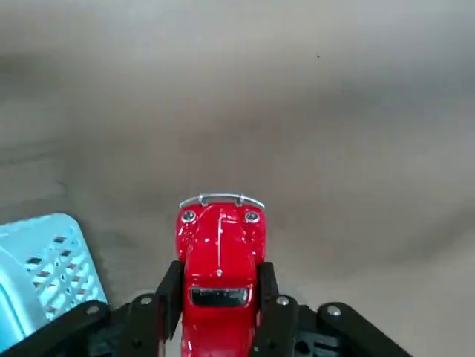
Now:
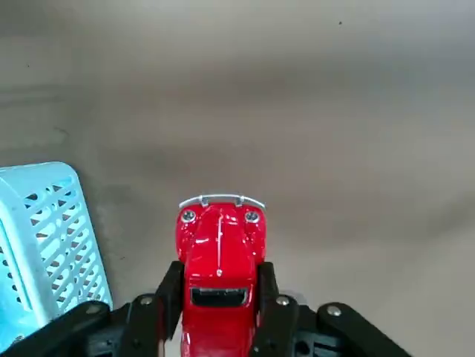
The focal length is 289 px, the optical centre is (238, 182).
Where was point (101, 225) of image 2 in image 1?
[104, 270]
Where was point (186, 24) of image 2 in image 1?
[170, 75]
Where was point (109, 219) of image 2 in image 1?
[112, 263]
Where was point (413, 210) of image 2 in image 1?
[410, 228]
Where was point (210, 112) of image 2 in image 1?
[200, 153]
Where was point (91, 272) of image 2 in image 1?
hidden
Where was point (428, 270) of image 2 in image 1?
[434, 286]
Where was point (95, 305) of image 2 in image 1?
on the gripper
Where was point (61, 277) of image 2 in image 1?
hidden
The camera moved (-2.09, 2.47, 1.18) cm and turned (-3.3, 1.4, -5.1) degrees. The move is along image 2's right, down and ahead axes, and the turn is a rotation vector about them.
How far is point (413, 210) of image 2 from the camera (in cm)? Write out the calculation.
In image 1: (410, 228)
Lens distortion: small
With the camera's turn undone = (410, 228) rotated by (3.3, -1.4, 5.1) degrees = (395, 225)
Disparity in x = 395 - 413 = -18 px
Pixels from centre = 395 - 238 = 157 px
Depth = (focal length × move right - pixels from centre × move ahead) / disparity = (289 × (-2.09) - 157 × 1.18) / (-18) = (-604.01 - 185.26) / (-18) = -789.27 / (-18) = 43.8 cm
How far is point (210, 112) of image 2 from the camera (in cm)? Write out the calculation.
In image 1: (200, 153)
Lens distortion: small
With the camera's turn undone = (200, 153) rotated by (3.3, -1.4, 5.1) degrees = (196, 132)
Disparity in y = 132 - 112 = 20 px
Pixels from centre = 132 - 182 = -50 px
Depth = (focal length × move down - pixels from centre × move ahead) / disparity = (289 × 2.47 - (-50) × 1.18) / 20 = (713.83 - (-59)) / 20 = 772.83 / 20 = 38.6 cm
